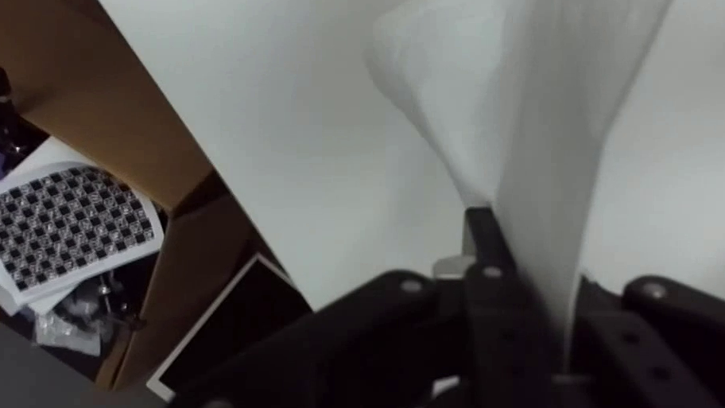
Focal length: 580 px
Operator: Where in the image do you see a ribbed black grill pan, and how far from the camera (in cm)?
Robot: ribbed black grill pan not visible
